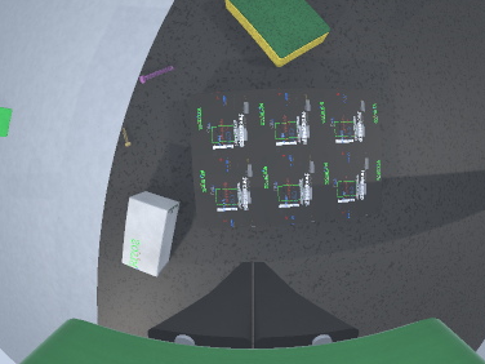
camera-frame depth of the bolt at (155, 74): 25 cm.
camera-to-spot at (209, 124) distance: 23 cm.
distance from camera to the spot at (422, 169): 26 cm.
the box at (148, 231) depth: 24 cm.
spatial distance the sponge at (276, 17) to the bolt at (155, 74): 16 cm.
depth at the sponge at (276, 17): 21 cm.
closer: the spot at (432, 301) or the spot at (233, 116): The spot at (233, 116).
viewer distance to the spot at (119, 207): 28 cm.
